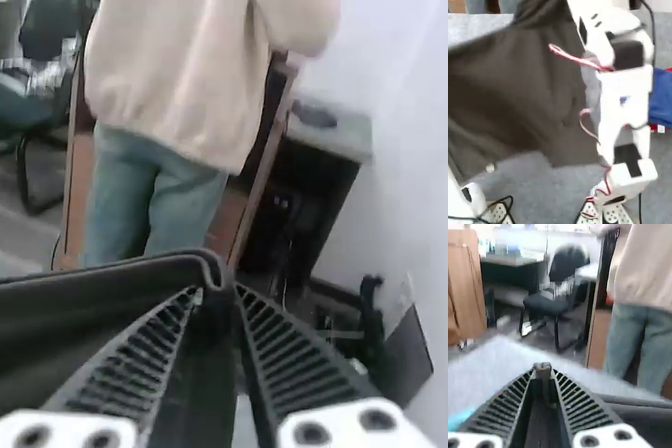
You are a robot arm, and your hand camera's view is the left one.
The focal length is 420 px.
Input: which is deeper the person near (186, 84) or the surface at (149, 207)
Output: surface at (149, 207)
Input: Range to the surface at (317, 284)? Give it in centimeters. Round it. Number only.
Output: 171
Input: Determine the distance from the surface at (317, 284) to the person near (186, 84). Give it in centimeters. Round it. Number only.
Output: 115
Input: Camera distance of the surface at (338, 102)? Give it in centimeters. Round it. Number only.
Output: 152
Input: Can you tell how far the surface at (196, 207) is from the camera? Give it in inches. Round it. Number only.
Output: 40
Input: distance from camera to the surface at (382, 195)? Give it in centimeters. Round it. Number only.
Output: 152
